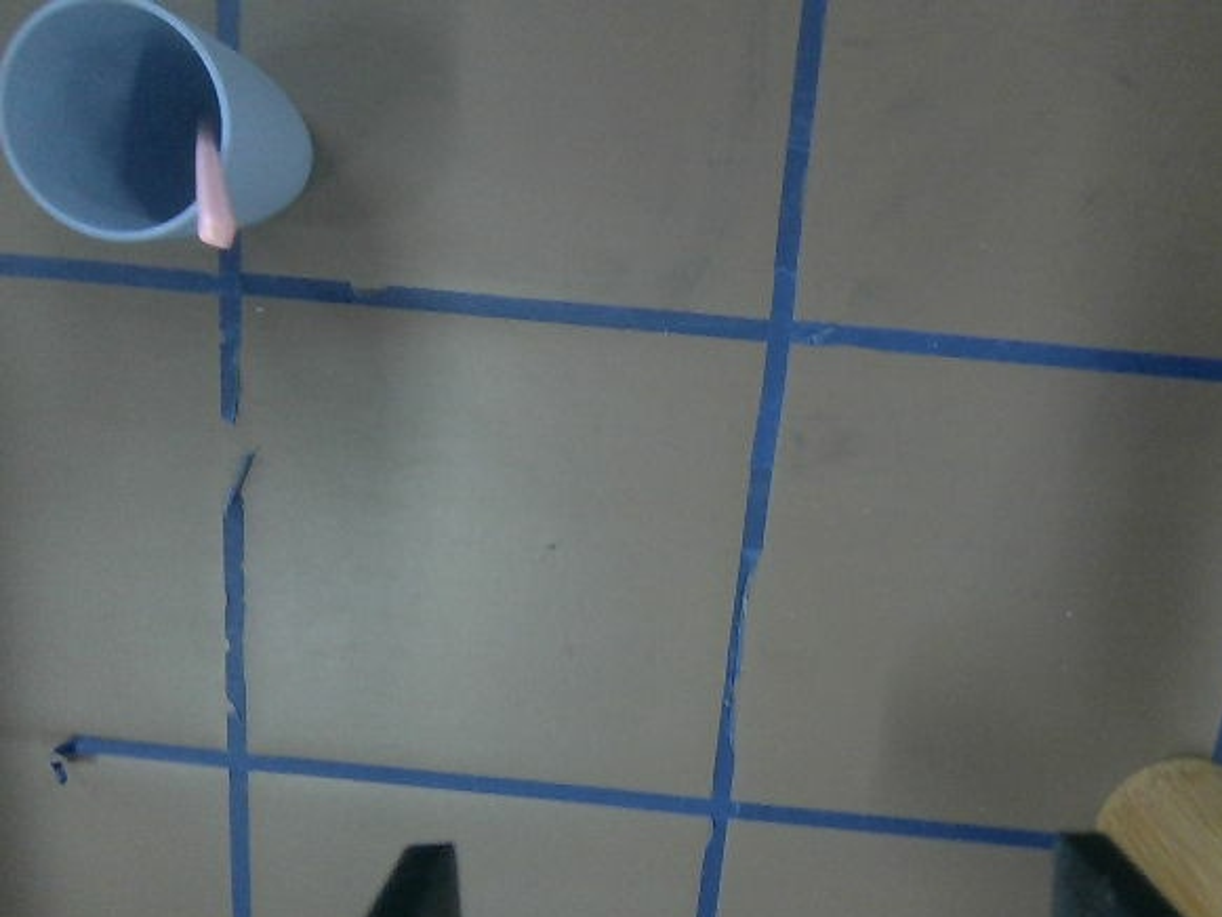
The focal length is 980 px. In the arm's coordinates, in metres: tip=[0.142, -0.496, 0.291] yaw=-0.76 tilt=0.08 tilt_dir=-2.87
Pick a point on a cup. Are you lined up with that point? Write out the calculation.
Cup: at (270, 152)
Spot straight below the gripper: (731, 513)
Error right in the picture ≈ -0.169 m
Error up in the picture ≈ 0.154 m
Picture right, in the arm's axes = (cos(yaw), sin(yaw)) = (cos(-0.76), sin(-0.76)) = (0.725, -0.689)
Picture up, in the arm's axes = (-sin(yaw), cos(yaw)) = (0.689, 0.725)
Move = error right × picture right + error up × picture up = -0.169 × (0.725, -0.689) + 0.154 × (0.689, 0.725) = (-0.016, 0.228) m
New position = tip + move = (0.142, -0.496) + (-0.016, 0.228) = (0.126, -0.268) m
Distance to move = √((-0.016)² + 0.228²) = 0.229 m
Lined up (within 0.02 m)? 0.229 ≥ 0.02, so no
